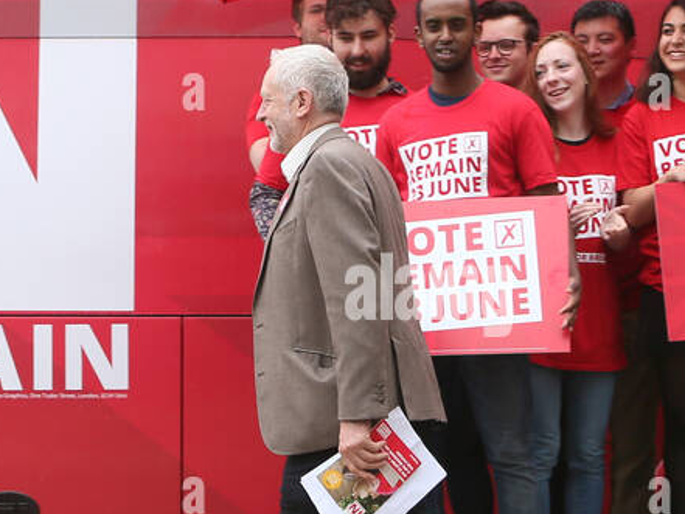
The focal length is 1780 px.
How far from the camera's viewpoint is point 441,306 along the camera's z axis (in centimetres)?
614

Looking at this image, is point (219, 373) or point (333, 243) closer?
point (333, 243)

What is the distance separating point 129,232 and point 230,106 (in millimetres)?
678

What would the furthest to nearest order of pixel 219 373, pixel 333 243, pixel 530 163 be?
1. pixel 219 373
2. pixel 530 163
3. pixel 333 243

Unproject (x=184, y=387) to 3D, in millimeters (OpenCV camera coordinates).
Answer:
(-661, 546, 7455)

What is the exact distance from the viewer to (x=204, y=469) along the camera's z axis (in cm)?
743

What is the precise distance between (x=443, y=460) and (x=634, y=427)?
76cm

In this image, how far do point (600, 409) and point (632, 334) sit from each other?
0.40 m

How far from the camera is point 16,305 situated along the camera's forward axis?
7.55m

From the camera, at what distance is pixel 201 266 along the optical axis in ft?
24.6

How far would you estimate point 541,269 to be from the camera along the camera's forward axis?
6.03 metres

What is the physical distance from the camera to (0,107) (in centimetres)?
763

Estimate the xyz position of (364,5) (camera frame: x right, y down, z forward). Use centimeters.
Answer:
(8, -91, 654)

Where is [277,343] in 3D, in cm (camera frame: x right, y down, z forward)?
(-19, 26, 534)

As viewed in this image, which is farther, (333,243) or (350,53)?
(350,53)

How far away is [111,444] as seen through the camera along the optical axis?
7.48 metres

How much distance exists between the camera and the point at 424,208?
20.4 ft

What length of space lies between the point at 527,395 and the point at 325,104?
1.36 meters

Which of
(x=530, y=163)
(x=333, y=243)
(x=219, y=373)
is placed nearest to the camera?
(x=333, y=243)

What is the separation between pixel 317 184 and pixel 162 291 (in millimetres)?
2351

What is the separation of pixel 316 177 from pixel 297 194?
3.8 inches

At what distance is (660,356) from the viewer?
6.36 m

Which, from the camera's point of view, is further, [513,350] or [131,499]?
[131,499]
